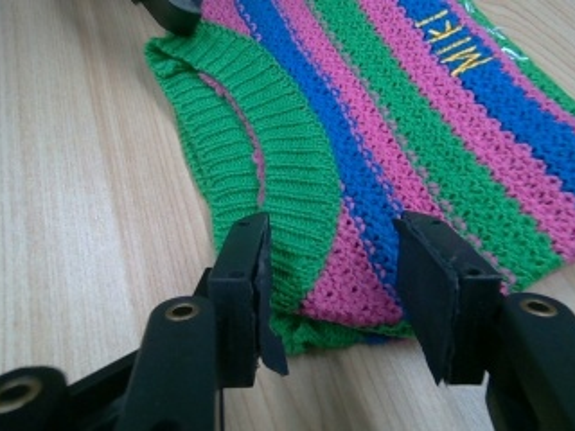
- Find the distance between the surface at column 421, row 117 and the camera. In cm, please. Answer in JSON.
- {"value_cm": 12.4}
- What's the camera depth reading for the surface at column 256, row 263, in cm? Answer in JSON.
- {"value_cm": 7.5}
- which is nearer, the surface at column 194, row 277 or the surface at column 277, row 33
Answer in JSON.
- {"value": "surface at column 194, row 277"}
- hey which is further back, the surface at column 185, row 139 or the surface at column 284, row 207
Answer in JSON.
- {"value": "surface at column 185, row 139"}
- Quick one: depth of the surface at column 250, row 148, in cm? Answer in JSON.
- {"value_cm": 12.6}
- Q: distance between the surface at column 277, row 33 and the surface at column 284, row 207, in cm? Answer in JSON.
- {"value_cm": 9.1}
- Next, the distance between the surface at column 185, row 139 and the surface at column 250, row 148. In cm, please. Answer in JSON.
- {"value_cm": 2.8}
